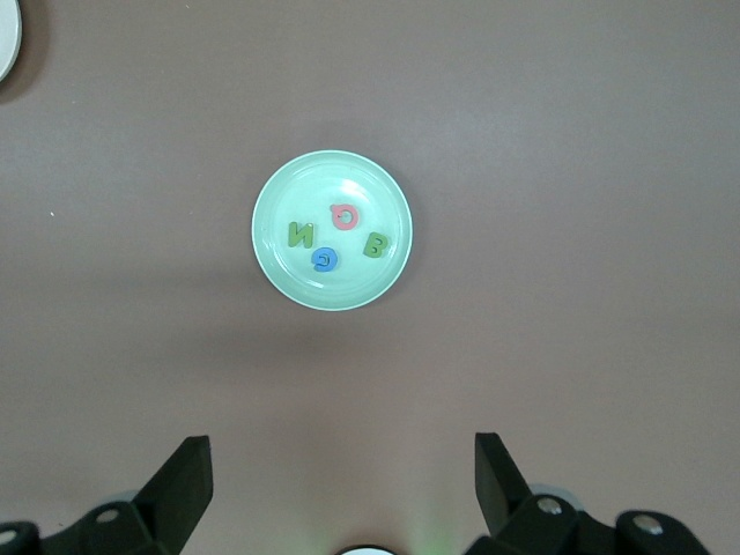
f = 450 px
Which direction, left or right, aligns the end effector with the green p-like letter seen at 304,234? Left for the green p-like letter seen at 304,234.
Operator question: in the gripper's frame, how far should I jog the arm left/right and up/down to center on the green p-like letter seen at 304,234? Aligning the claw with the green p-like letter seen at 304,234 in the end effector's frame takes 0.07 metres to the left and 0.07 metres up.
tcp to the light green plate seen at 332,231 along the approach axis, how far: About 0.42 metres, forward only.
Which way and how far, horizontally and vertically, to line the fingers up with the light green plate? That's 0.04 metres to the left and 0.07 metres up.
